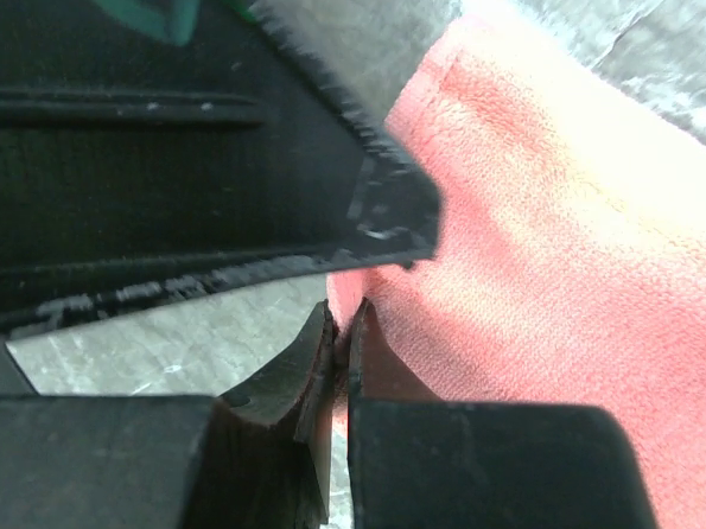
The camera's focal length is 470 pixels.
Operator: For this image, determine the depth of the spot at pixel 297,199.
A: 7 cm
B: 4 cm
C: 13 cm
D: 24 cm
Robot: A: 7 cm
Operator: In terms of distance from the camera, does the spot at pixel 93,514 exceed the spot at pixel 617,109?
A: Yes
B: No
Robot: B: No
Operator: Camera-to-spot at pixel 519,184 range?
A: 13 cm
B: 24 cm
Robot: A: 13 cm
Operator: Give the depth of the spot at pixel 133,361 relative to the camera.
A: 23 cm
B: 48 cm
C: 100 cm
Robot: A: 23 cm
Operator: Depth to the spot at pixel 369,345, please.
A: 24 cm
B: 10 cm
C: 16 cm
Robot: B: 10 cm
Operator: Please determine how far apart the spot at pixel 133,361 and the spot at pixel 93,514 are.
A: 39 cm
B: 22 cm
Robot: B: 22 cm
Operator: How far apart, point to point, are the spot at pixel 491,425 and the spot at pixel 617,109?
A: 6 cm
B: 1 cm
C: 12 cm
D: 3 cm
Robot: C: 12 cm
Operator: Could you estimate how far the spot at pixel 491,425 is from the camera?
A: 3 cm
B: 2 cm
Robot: A: 3 cm
